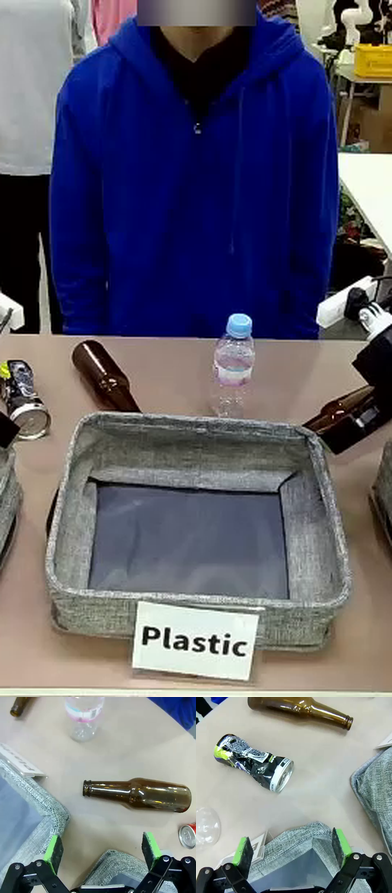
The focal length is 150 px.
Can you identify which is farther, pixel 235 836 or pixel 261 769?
pixel 235 836

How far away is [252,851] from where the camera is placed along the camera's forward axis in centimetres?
13.6

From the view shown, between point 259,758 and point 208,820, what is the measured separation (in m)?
0.17

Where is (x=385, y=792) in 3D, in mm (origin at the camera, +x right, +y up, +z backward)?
(103, 4, -146)

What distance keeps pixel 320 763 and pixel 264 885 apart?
0.778 feet

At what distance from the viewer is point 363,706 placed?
0.25 m

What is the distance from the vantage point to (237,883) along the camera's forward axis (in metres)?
0.07

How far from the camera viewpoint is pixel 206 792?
0.26 m

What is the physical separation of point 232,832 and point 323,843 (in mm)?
162

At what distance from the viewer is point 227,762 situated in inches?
8.94

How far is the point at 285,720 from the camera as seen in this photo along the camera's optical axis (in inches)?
10.34

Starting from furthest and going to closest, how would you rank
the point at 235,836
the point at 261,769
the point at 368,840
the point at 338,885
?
the point at 235,836
the point at 368,840
the point at 261,769
the point at 338,885

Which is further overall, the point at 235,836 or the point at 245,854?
the point at 235,836

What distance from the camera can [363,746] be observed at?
0.796 feet

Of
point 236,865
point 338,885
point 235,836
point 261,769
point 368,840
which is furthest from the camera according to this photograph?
point 235,836

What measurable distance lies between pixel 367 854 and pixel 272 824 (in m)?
0.17

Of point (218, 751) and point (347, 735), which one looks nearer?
point (218, 751)

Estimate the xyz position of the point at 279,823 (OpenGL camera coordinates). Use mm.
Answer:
(-24, -48, -242)

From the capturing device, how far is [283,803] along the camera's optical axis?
0.805 ft

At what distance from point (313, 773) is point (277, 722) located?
4.91 inches

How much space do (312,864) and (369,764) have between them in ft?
0.65

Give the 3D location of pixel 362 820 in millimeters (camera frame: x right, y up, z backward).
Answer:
(115, -42, -229)

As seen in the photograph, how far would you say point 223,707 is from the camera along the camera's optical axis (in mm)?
285
